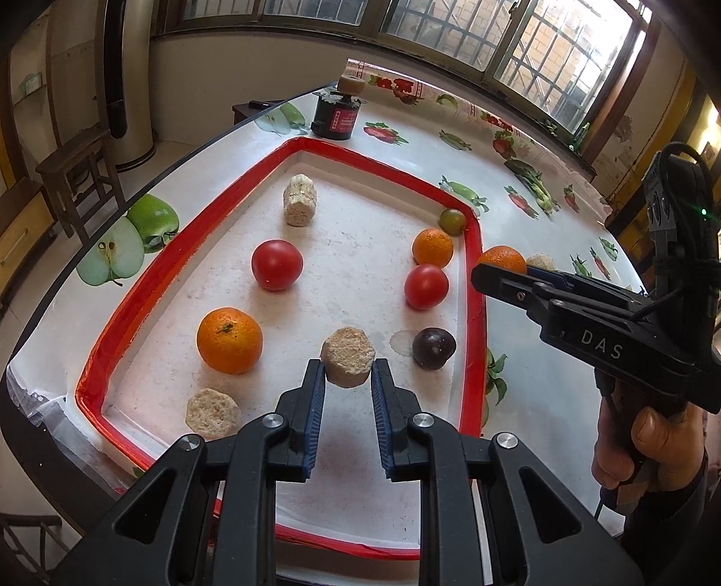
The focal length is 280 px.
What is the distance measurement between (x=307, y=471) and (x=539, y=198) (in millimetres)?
606

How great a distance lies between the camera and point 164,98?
1.20 m

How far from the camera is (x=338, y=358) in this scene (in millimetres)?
117

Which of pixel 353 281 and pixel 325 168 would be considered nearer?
pixel 353 281

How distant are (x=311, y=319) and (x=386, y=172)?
179 mm

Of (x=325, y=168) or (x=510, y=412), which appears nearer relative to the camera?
(x=510, y=412)

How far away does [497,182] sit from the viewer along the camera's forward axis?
0.42 meters

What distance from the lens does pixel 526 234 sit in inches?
13.27

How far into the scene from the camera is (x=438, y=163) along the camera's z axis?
0.38m

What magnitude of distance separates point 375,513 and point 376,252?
0.19 m

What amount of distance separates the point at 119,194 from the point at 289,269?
5.012 ft

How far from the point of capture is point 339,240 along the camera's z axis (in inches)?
8.67

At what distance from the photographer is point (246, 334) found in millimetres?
129

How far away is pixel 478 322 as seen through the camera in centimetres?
18.0

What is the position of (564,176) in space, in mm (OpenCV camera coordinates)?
(602, -330, 534)

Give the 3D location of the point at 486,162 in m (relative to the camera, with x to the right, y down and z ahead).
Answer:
(0.289, -0.276, 0.473)

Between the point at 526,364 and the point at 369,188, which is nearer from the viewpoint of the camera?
the point at 526,364
